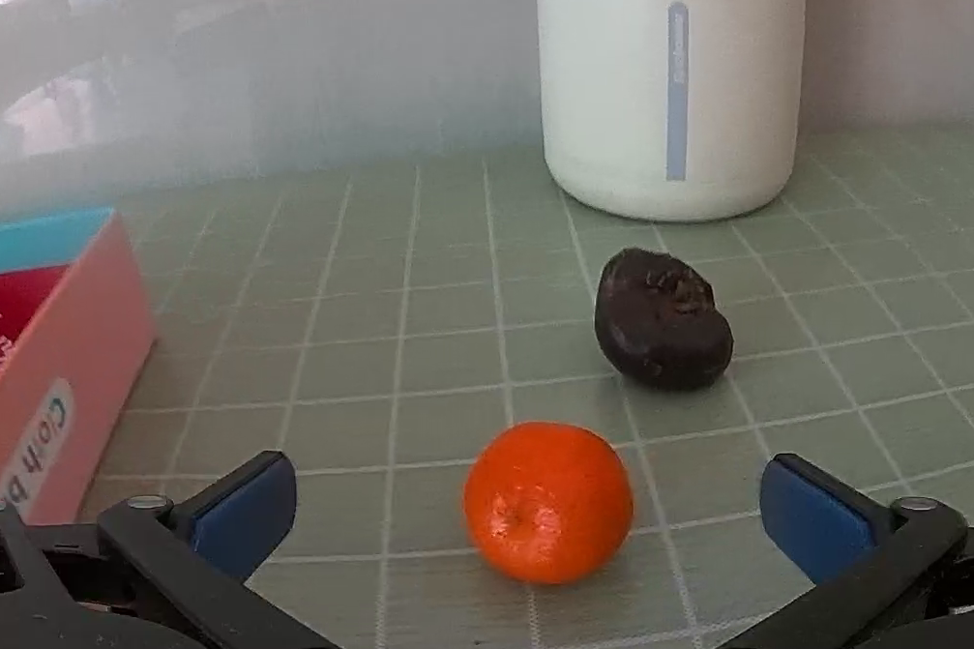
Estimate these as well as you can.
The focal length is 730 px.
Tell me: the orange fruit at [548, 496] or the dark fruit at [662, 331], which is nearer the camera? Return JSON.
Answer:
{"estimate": "orange fruit"}
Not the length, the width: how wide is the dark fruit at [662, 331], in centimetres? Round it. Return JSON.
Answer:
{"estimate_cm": 5}
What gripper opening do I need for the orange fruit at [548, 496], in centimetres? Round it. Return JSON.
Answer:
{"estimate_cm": 4}
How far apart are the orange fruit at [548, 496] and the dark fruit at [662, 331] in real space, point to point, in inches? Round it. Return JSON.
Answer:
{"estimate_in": 3}
